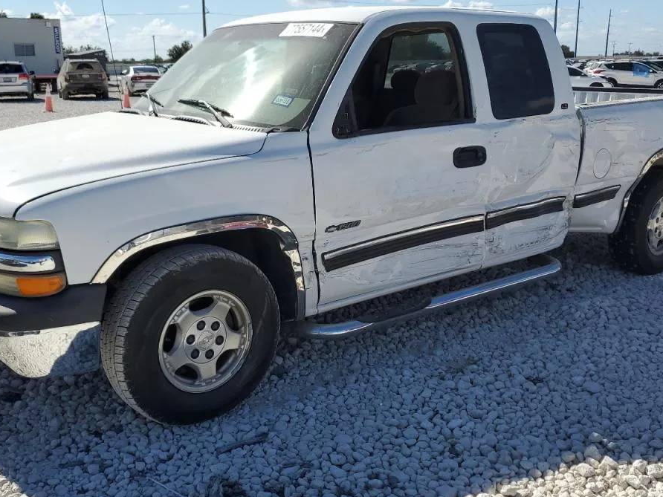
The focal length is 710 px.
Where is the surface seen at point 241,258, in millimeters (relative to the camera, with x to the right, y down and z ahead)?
(-413, 47, 3268)

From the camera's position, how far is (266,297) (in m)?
3.40

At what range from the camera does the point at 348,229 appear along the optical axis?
11.8 feet

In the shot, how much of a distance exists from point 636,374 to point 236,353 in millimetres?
2219

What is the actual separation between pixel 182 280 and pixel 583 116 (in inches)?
117

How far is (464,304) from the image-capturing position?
15.8ft

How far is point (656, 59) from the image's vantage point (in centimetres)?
3310

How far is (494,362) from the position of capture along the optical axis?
4.11 meters

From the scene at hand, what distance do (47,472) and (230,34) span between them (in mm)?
2722

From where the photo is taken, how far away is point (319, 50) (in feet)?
12.2

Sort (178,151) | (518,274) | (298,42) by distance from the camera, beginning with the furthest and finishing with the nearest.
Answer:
(518,274)
(298,42)
(178,151)

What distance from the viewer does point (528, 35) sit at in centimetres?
448

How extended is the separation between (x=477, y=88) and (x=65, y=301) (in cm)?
254

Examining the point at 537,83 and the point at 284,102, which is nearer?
the point at 284,102

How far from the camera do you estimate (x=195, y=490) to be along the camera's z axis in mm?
2943

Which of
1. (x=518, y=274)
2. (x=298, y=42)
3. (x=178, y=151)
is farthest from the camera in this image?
(x=518, y=274)

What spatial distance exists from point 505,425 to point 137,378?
175 centimetres

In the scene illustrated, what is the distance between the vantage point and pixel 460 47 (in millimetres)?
4083

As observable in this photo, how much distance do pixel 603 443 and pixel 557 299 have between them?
1910 millimetres

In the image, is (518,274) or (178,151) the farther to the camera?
(518,274)

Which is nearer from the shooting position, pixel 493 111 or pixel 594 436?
pixel 594 436

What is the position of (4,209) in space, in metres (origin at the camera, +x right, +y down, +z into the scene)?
(-1.31, -0.15, 2.81)

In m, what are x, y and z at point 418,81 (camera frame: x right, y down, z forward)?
(0.49, -0.95, 4.04)
